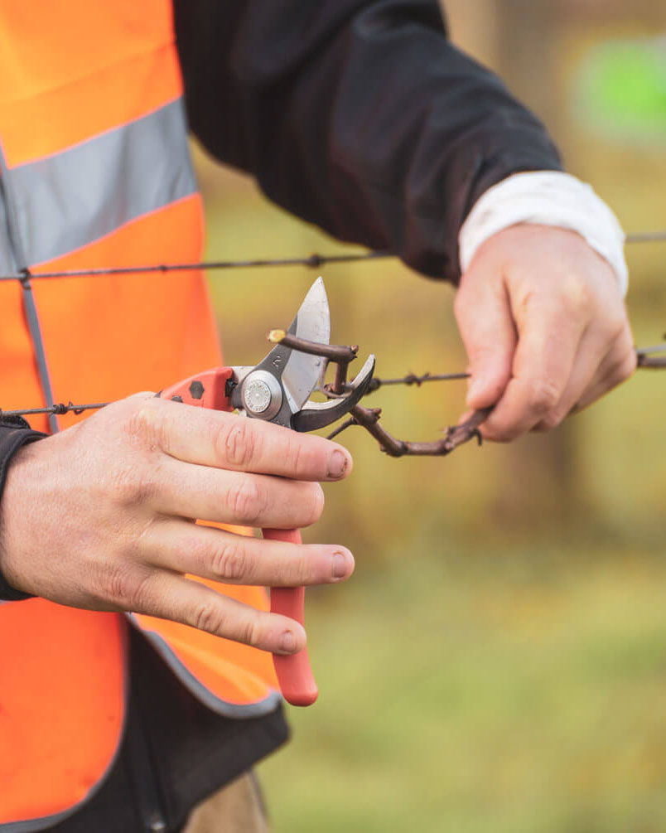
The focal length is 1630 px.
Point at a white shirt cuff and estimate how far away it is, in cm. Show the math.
Location: (546, 210)
Endpoints: (475, 204), (621, 227)
Span in pixels = √((621 - 475)² + (227 - 204)²) = 148 px
Real span ≈ 8.5 cm
Depth = focal length · real span / span in pixels = 1630 · 8.5 / 148 = 93.6 cm
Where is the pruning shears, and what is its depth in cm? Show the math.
Location: (288, 410)
Endpoints: (295, 704), (311, 288)
Span in pixels = √((311 - 295)² + (704 - 288)²) = 416 px
Real span ≈ 18.7 cm
Depth = focal length · real span / span in pixels = 1630 · 18.7 / 416 = 73.3 cm
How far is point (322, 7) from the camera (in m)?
1.066
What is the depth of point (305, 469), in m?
0.696
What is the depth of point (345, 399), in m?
0.728
